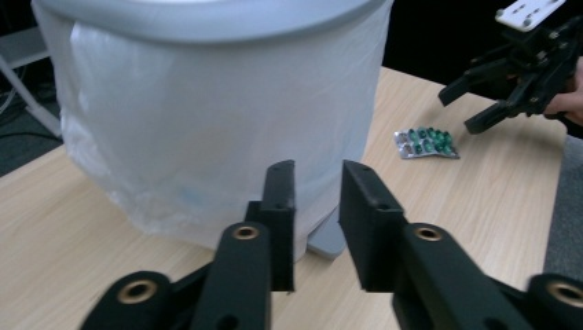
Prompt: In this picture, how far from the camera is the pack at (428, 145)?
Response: 16.2 in

